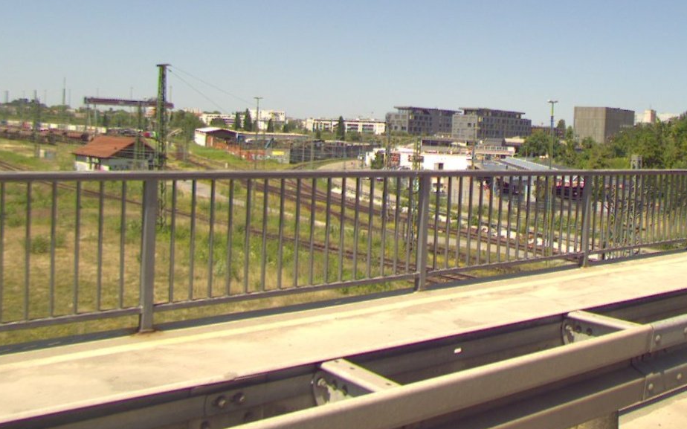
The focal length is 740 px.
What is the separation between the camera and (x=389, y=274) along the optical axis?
4667 centimetres

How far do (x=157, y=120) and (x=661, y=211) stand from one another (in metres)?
57.7

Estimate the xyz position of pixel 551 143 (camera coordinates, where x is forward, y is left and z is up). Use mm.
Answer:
(55423, -16013, 5264)

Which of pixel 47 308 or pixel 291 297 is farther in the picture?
pixel 291 297

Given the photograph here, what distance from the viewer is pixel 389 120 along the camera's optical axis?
79208 mm

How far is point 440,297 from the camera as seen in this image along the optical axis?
131ft

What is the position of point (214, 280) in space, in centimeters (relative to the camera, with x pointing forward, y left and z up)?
(4596, 769, -381)

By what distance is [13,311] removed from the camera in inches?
1508

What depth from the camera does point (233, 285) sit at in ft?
147

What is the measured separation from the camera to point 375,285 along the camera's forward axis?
44576mm

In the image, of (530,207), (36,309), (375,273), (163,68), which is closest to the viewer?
(530,207)

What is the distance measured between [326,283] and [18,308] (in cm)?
1668

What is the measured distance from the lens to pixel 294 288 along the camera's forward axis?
44400mm

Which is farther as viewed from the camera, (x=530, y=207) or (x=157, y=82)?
(x=157, y=82)

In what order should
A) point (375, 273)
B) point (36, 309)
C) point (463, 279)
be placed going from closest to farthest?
point (36, 309)
point (375, 273)
point (463, 279)

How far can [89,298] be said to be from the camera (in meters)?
41.1

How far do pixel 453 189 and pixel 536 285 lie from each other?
45493mm

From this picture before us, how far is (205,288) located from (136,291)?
3797 mm

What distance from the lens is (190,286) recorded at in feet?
146

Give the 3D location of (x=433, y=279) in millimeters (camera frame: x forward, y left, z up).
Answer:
(50285, -6149, -4259)

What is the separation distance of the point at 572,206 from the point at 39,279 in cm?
4360

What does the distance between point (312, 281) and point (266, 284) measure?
9.04ft

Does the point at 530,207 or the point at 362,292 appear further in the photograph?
the point at 362,292
